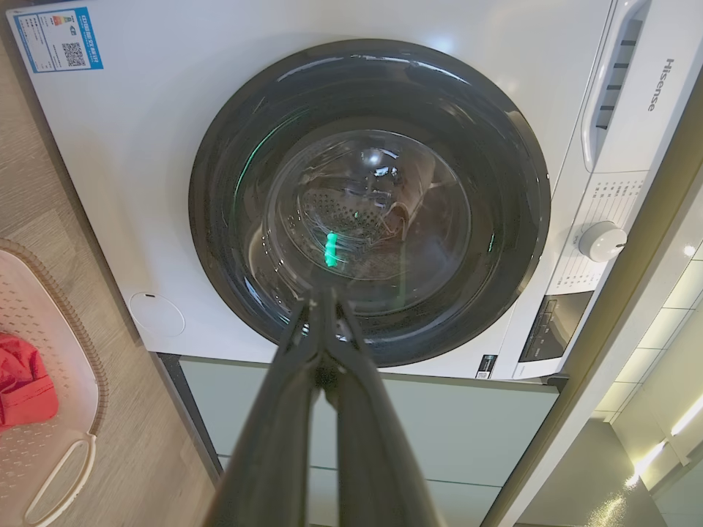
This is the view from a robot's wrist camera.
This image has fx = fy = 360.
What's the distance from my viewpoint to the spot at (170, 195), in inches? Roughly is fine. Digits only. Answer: 20
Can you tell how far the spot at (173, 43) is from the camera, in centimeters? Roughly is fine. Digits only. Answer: 39
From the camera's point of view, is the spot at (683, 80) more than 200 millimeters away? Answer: Yes.
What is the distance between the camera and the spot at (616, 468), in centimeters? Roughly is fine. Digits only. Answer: 138
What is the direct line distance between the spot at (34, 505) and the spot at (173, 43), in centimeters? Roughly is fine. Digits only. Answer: 54
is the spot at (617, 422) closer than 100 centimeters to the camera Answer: No.
